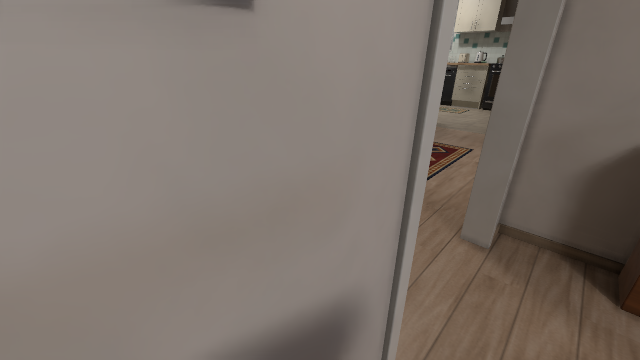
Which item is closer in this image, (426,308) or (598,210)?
(426,308)

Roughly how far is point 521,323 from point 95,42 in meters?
1.47

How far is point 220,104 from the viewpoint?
0.676ft

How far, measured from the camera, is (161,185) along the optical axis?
0.19 m

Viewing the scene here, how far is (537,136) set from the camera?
144.4 centimetres

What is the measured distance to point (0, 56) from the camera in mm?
125

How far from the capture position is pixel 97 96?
15.4cm

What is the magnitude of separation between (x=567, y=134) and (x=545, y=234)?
0.55 m

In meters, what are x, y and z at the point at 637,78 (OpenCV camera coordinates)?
(1.311, -0.419, 1.164)

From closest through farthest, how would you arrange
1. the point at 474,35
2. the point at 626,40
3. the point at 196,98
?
the point at 196,98
the point at 626,40
the point at 474,35

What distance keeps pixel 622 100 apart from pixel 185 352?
1.78 m

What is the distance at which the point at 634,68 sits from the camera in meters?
1.16

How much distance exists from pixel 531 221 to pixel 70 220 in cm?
194.0

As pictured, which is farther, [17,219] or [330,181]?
[330,181]

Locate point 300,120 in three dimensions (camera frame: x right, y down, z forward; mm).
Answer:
(-19, -57, 269)

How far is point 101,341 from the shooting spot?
191mm

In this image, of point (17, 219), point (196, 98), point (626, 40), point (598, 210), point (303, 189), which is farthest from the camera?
point (598, 210)

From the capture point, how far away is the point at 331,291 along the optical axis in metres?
0.41

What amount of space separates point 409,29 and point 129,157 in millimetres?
353

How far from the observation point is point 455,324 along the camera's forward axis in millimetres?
1101

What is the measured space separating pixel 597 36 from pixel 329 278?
5.297ft

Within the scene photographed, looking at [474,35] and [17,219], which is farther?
[474,35]

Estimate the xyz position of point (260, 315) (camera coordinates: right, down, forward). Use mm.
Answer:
(-64, 147, 306)
